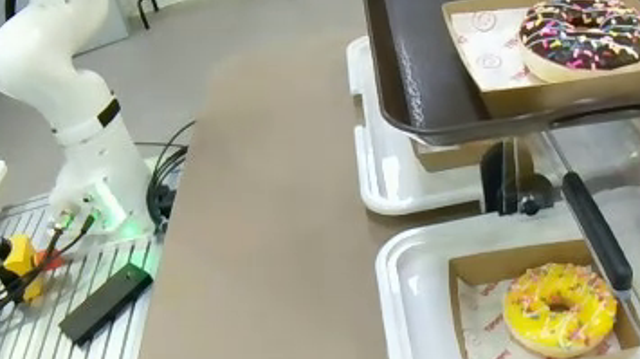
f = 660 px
Left or right: in which direction does the yellow donut near [561, 307] need to move to be horizontally centred, with the camera kept still?
[A] right
[B] left
[B]
Is the yellow donut near [561, 307] less than 140 millimeters in width?
[A] No
[B] Yes
[B]
For reaching the yellow donut near [561, 307], does the sprinkled donut near [574, 35] go up or down in the picture?
[A] down
[B] up
[A]
Tell me which way the sprinkled donut near [574, 35] should move sideways to be centred in the frame.
[A] left
[B] right
[A]
